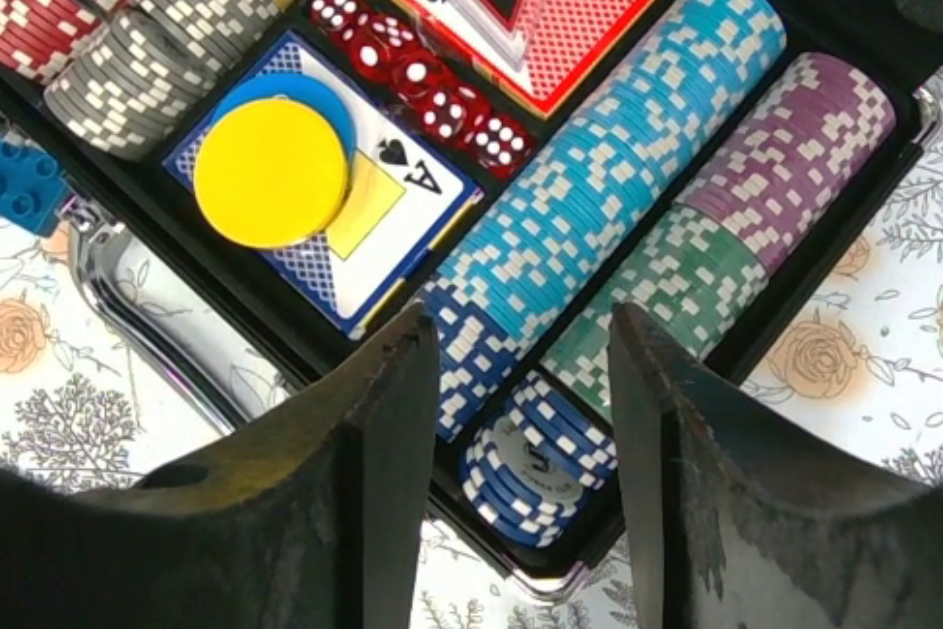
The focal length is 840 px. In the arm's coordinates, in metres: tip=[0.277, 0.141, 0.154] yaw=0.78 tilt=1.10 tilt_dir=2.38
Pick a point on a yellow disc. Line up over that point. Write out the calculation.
Yellow disc: at (270, 177)
Spot straight below the gripper: (545, 358)
Gap right in the image ≈ -0.089 m
Gap up in the image ≈ 0.058 m
Image right, in the arm's axes = (cos(yaw), sin(yaw)) = (cos(0.78), sin(0.78)) = (0.711, 0.703)
Image up, in the arm's axes = (-sin(yaw), cos(yaw)) = (-0.703, 0.711)
Move = gap right × image right + gap up × image up = -0.089 × (0.711, 0.703) + 0.058 × (-0.703, 0.711) = (-0.104, -0.021) m
Goal = tip + move = (0.277, 0.141) + (-0.104, -0.021) = (0.173, 0.120) m
Length of the move = √((-0.104)² + (-0.021)²) = 0.106 m
Already lined up (within 0.02 m)? 0.106 ≥ 0.02, so no
